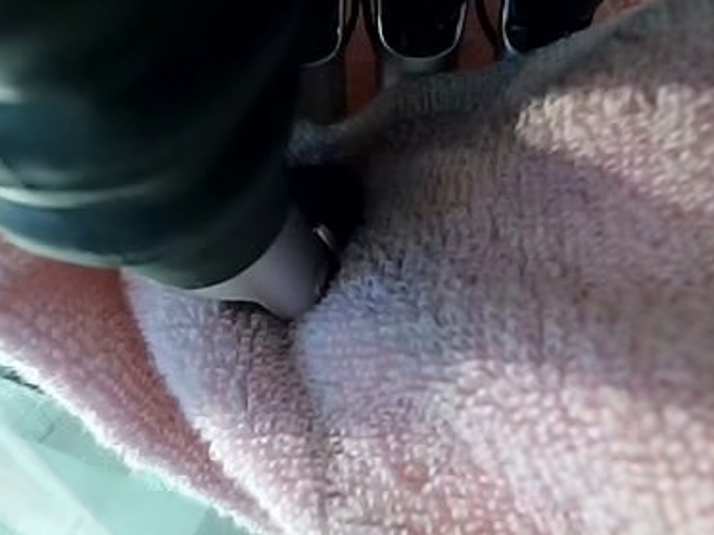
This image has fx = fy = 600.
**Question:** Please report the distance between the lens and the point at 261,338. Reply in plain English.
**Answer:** The estimated depth of the point at 261,338 from the camera is 3.6 inches.

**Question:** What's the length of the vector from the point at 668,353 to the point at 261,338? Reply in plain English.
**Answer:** Measured point to point, the point at 668,353 and the point at 261,338 are 2.3 inches apart.

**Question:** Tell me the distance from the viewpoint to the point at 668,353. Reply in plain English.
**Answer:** The point at 668,353 sits 3.3 inches from the camera.

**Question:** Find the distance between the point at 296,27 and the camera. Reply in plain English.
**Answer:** The depth of the point at 296,27 is 2.9 inches.

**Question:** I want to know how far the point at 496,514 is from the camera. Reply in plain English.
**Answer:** Measured from the camera, the point at 496,514 is 3.4 inches away.

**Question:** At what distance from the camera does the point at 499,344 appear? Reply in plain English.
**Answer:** In camera coordinates, the point at 499,344 has a depth of 3.6 inches.

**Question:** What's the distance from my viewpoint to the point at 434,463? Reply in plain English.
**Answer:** The camera's distance to the point at 434,463 comes out to 3.5 inches.

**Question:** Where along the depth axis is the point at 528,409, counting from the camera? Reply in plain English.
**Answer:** The range from the camera to the point at 528,409 is 3.4 inches.

